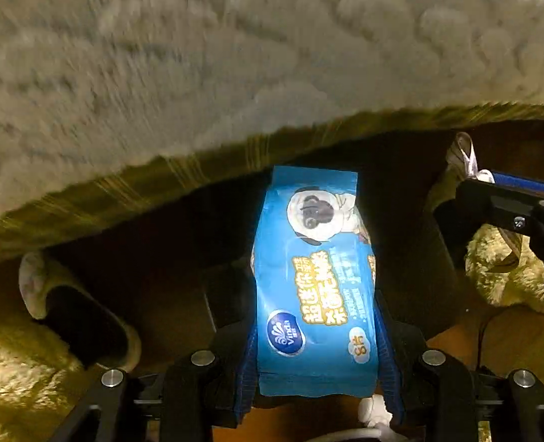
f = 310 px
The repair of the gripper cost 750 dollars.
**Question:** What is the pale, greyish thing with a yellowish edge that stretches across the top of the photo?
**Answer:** A quilted fabric cover

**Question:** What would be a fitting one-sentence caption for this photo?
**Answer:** A robot gripper holds a blue packet in front of a dark space below a pale quilted cover.

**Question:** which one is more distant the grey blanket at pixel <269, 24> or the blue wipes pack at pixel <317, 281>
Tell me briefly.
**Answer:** The farther one is the blue wipes pack.

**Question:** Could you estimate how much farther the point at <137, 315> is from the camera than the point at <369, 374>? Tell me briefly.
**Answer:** Around 31.3 cm, I think.

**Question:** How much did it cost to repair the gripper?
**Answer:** The repair cost 750 dollars.

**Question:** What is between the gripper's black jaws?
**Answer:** A blue Vinda packet

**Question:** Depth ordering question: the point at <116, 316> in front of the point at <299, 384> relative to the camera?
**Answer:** Nope.

